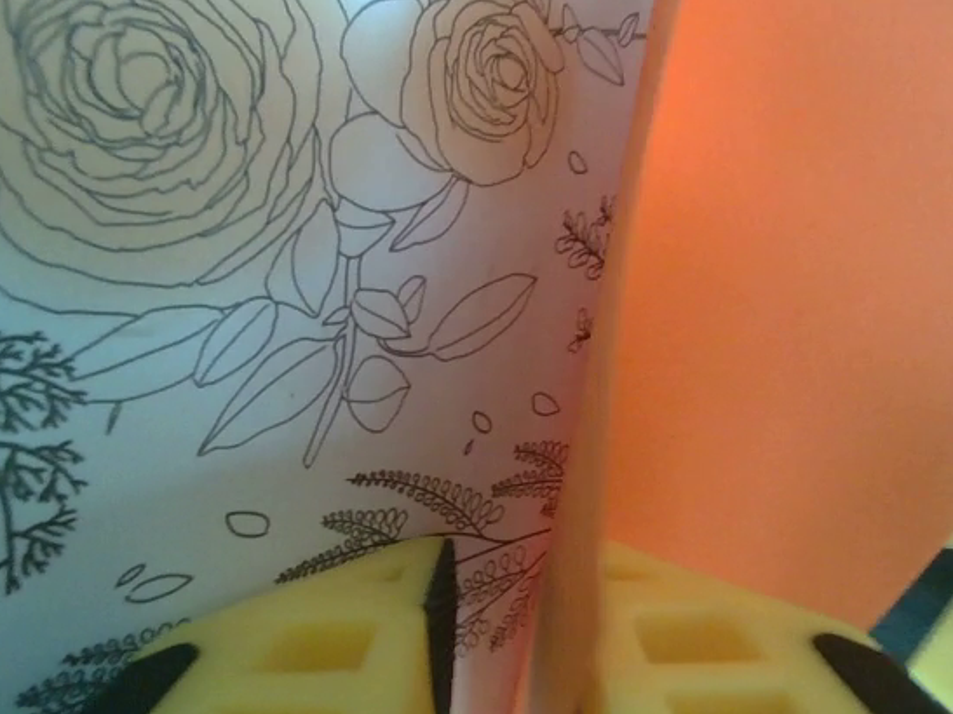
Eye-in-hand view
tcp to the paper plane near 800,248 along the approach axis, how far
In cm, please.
3.1
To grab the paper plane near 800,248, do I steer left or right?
right
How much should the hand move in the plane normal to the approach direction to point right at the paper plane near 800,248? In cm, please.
4.6 right and 3.5 up
